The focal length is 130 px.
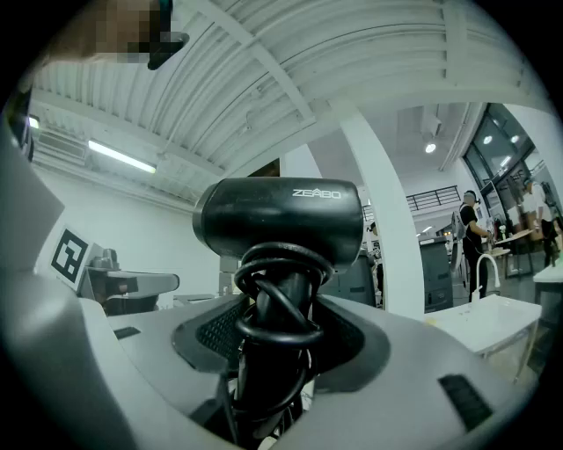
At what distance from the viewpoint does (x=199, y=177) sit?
225.4cm

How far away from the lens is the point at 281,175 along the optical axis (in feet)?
5.222

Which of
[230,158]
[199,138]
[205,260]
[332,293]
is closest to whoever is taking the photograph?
[332,293]

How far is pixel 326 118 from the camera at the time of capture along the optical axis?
3.771 ft

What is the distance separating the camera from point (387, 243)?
63.7 centimetres

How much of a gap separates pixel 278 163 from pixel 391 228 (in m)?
1.784

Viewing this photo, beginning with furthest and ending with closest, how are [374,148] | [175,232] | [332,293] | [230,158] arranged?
1. [175,232]
2. [230,158]
3. [332,293]
4. [374,148]

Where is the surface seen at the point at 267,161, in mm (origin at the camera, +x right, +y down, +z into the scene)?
(-196, -943, 1774)

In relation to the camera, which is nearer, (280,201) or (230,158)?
(280,201)

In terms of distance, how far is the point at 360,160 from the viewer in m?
0.828

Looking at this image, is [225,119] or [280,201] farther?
[225,119]

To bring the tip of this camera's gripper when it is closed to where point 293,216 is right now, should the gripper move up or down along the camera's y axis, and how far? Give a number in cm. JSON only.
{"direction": "up", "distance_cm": 6.0}

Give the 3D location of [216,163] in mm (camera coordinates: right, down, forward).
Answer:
(-1099, -1095, 2002)

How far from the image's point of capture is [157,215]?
233.5 cm

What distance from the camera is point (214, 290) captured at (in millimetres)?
3209

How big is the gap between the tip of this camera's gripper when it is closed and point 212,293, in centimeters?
395.6

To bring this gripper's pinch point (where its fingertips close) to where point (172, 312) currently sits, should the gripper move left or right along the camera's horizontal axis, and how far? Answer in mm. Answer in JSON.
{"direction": "left", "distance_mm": 58}

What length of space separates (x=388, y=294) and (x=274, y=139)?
1.837m

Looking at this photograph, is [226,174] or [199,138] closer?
[199,138]

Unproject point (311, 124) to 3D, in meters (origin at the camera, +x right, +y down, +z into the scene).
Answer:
(0.336, -1.151, 1.248)

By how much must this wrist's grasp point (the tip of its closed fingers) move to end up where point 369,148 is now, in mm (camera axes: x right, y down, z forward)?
(660, -648, 697)

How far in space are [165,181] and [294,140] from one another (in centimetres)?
262.0

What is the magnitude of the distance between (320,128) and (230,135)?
1.177 m

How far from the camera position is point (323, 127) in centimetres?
126.9

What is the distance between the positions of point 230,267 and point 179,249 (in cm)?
186.6

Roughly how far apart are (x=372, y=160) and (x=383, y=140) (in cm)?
372.5

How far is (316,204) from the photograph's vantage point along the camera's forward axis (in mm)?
89
